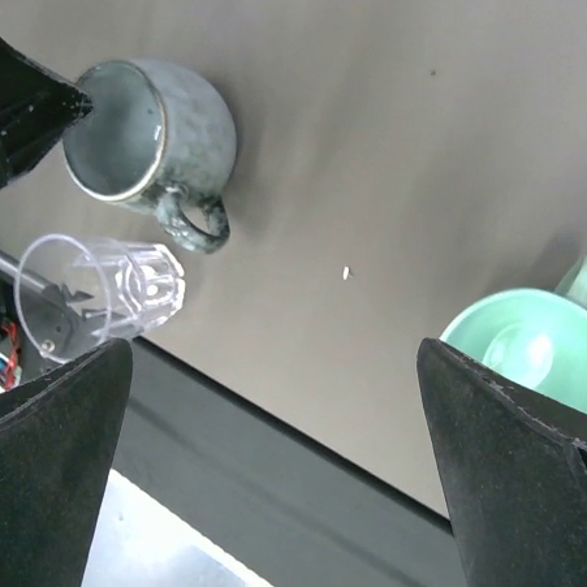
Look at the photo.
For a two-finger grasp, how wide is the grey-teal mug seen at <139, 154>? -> Something like 0.105 m.
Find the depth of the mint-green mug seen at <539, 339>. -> Maybe 0.288 m.
